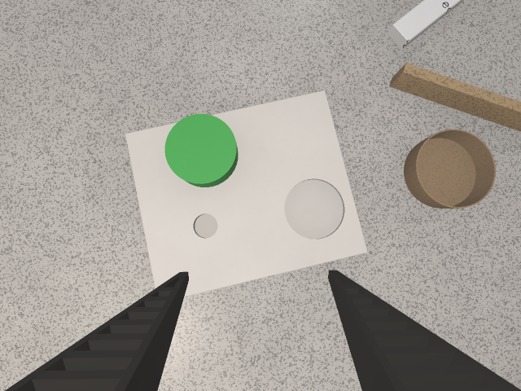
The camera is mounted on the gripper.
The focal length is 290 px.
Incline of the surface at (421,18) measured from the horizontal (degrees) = 0
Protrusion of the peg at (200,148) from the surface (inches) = 0.8
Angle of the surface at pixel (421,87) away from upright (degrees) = 0
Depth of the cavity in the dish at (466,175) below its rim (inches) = 0.7
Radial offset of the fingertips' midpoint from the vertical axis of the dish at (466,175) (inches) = 6.7
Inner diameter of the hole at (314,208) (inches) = 1.9
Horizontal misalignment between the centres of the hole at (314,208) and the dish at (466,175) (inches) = 4.5
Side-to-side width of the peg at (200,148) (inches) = 2.1
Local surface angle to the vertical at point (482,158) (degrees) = 2
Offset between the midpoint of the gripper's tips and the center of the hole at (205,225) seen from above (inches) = 1.9
